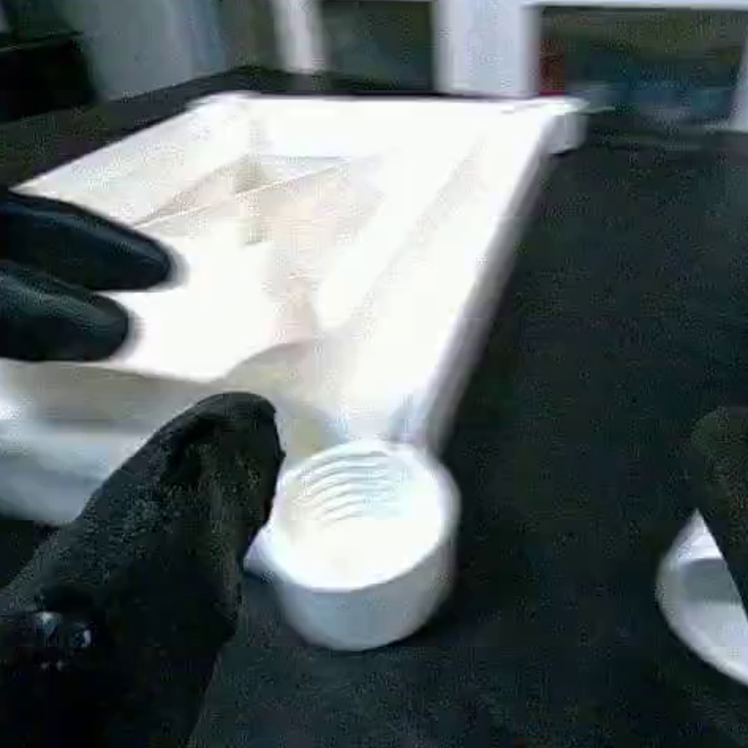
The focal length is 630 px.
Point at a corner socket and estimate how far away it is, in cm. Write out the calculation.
Location: (358, 533)
Endpoints: (317, 643), (405, 445)
Apparent size = sqrt((405 - 317)**2 + (643 - 445)**2) = 217 px
Physical size ~ 7.7 cm
Depth = focal length * physical size / apparent size = 630 * 7.7 / 217 = 22.4 cm
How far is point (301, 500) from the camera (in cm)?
22.5
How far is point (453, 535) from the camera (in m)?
0.258
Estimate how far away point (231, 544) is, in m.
0.082
